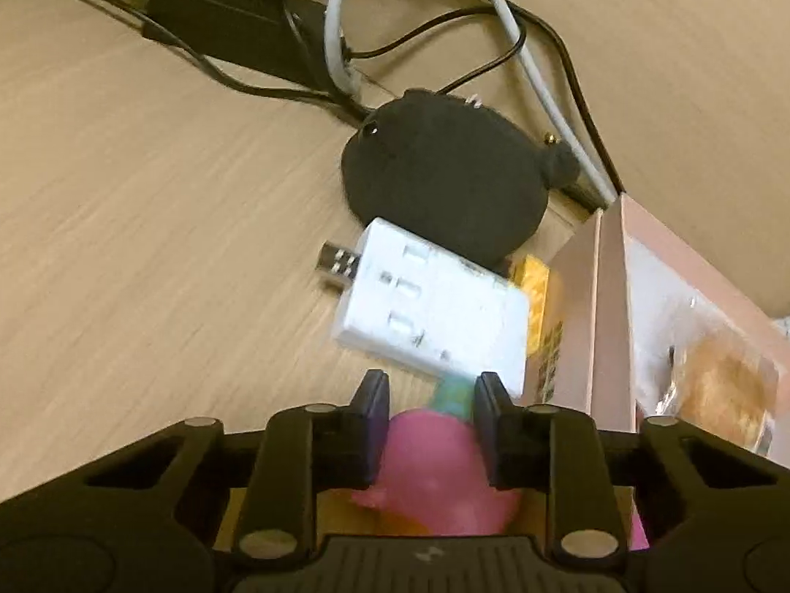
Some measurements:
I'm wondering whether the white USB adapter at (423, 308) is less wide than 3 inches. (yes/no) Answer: yes
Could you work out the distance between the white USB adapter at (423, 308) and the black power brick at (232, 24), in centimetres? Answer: 18.1 centimetres
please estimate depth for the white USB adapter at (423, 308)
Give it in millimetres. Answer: 200 millimetres
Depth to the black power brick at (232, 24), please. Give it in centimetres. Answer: 25.6 centimetres
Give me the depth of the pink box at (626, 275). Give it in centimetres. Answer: 21.2 centimetres
